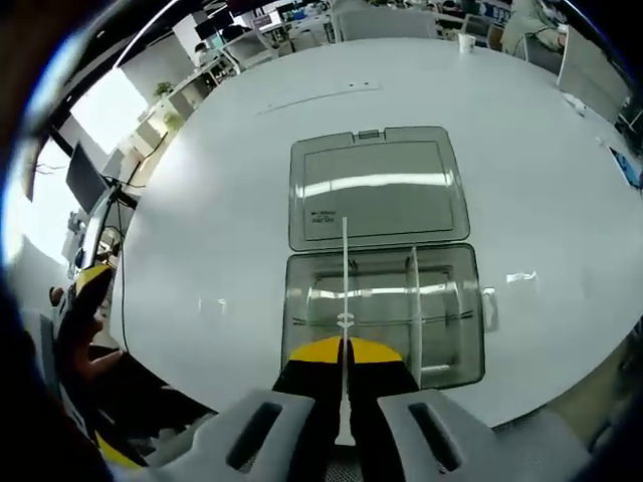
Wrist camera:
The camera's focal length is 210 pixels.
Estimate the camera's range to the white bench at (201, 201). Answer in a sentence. The range from the camera to the white bench at (201, 201) is 0.322 m.
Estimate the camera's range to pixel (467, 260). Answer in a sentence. The range from the camera to pixel (467, 260) is 0.157 m.
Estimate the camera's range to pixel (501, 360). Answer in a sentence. The range from the camera to pixel (501, 360) is 0.138 m.
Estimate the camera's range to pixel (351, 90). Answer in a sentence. The range from the camera to pixel (351, 90) is 0.365 m.
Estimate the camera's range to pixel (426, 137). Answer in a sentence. The range from the camera to pixel (426, 137) is 0.179 m.
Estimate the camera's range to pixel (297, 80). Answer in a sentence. The range from the camera to pixel (297, 80) is 0.456 m.
